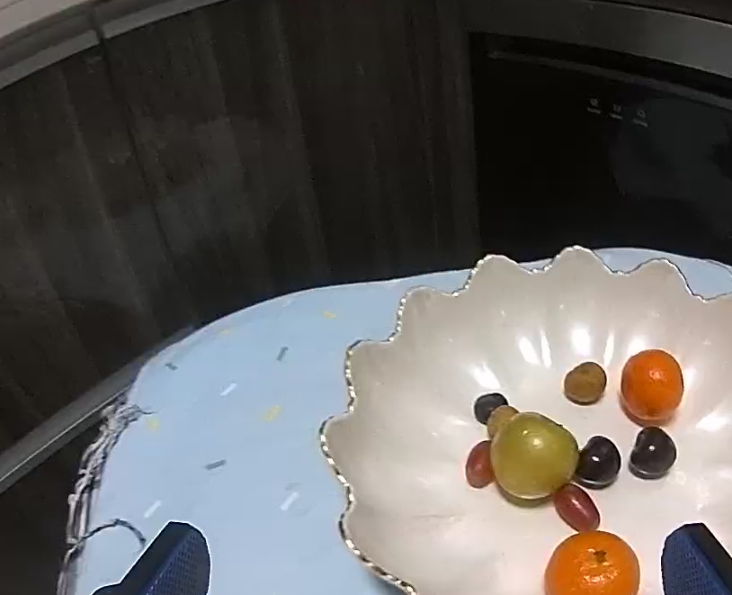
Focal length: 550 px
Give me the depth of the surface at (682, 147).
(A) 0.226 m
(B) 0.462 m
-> B
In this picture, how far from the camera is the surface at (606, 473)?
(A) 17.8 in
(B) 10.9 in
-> B
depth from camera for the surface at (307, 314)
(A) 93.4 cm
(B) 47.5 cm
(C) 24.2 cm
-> B
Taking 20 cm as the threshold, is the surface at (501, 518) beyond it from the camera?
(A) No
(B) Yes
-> B
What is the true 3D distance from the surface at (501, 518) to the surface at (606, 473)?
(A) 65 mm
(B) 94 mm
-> A
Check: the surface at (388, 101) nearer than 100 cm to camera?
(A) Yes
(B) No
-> A
